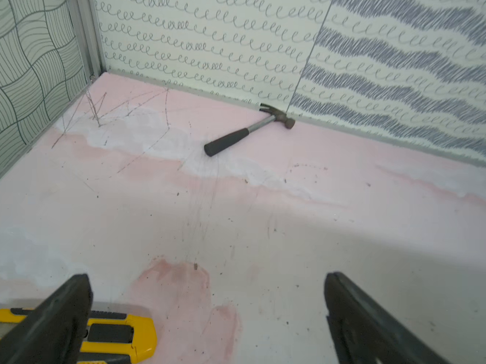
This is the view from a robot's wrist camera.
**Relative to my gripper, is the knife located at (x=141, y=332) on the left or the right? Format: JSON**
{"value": "left"}

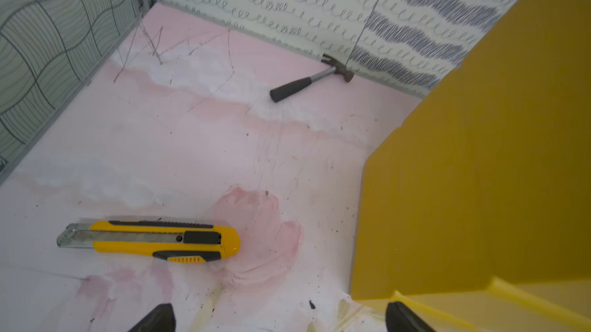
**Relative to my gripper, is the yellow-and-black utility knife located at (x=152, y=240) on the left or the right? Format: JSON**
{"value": "left"}

